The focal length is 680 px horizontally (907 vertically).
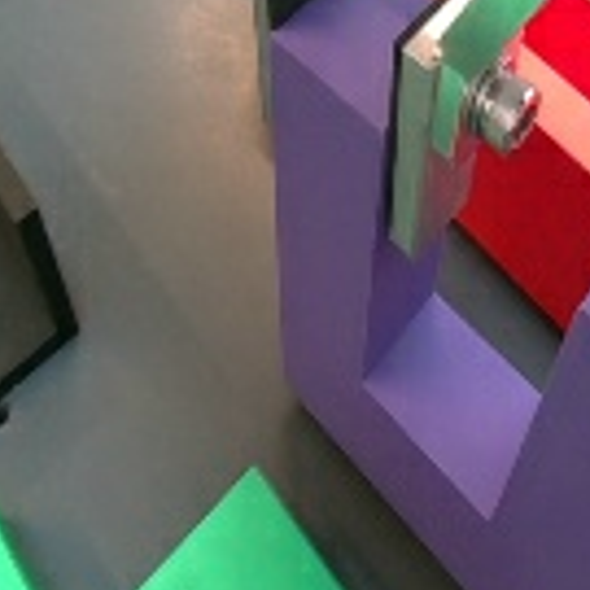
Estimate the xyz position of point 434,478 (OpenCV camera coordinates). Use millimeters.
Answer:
(36, 36, 176)

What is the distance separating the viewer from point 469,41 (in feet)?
0.371

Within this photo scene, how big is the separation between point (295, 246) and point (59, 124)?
13.3 cm

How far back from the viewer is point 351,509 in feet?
0.660

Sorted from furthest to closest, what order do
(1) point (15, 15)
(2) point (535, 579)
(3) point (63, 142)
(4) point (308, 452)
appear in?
1. (1) point (15, 15)
2. (3) point (63, 142)
3. (4) point (308, 452)
4. (2) point (535, 579)

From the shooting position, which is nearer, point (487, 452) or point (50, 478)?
point (487, 452)

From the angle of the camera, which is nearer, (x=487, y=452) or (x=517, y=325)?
(x=487, y=452)

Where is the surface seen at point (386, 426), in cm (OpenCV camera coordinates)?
(2.5, 2.6, 18.2)

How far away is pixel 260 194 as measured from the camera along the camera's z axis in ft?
0.822

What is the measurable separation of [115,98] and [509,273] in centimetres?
15.8

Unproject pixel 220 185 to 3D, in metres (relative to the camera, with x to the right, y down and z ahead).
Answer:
(-0.027, -0.030, 0.252)

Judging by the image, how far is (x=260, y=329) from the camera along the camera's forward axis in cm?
22.7

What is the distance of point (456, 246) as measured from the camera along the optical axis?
242 mm

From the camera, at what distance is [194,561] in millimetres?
165

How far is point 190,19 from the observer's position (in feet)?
0.951

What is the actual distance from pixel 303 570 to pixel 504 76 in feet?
0.322

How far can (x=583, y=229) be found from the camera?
0.647 feet

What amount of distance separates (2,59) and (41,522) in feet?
0.496

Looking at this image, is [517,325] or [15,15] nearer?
[517,325]

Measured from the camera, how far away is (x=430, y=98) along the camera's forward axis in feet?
0.381

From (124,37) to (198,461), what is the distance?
147 mm

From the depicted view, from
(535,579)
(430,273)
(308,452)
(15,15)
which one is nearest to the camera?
(535,579)

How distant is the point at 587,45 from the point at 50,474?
0.214m
